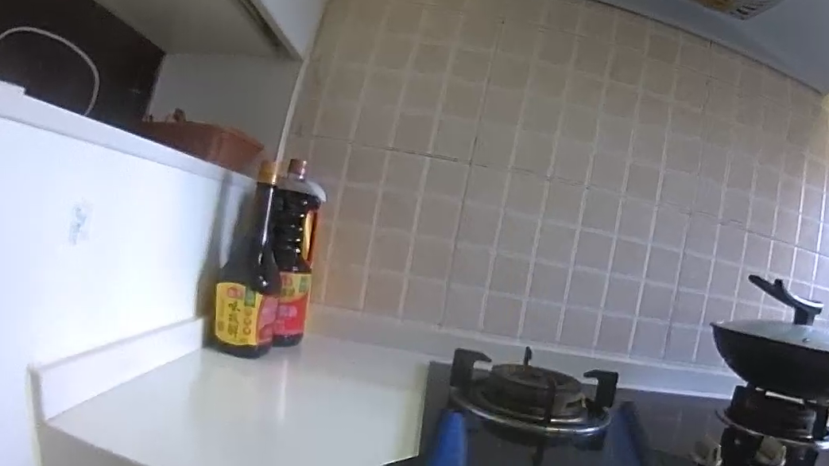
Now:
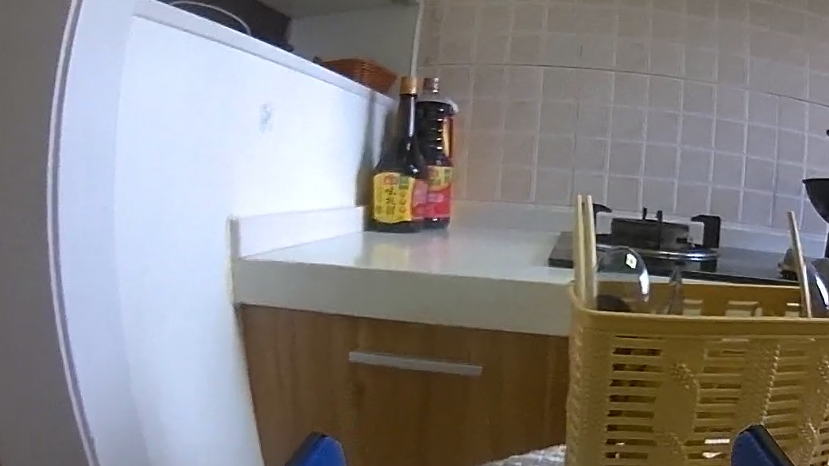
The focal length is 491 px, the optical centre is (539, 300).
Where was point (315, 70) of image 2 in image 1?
[152, 150]
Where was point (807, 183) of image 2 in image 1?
[718, 329]
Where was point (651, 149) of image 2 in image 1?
[540, 266]
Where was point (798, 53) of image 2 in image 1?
[717, 168]
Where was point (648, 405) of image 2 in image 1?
out of view
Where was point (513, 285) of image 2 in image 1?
out of view
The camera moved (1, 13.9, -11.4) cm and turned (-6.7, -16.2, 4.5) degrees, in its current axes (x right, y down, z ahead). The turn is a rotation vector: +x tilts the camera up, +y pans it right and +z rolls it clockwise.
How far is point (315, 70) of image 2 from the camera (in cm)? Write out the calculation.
Same point in image 1: (152, 150)
Lens distortion: too large to triangulate
Estimated depth ≈ 57.6 cm
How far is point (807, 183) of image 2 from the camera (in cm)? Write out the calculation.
Same point in image 1: (718, 329)
Lens distortion: too large to triangulate
Estimated depth ≈ 74.2 cm
